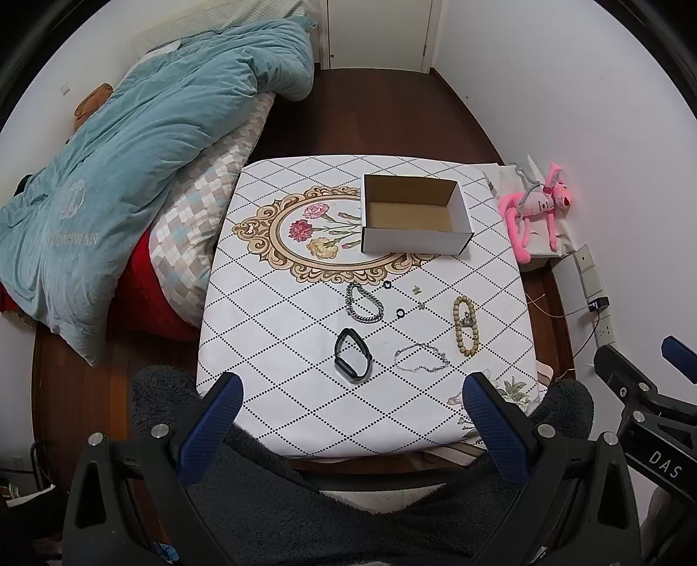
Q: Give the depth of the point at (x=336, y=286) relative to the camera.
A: It's about 0.425 meters away.
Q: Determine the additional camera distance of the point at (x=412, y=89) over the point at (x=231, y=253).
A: Something like 1.058 meters.
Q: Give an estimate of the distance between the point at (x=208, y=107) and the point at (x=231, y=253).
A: They're about 0.364 meters apart.
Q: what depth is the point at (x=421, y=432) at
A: Maybe 0.340 meters.
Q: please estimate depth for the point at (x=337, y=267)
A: 0.437 meters or so.
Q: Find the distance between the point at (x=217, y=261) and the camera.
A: Roughly 0.440 meters from the viewpoint.
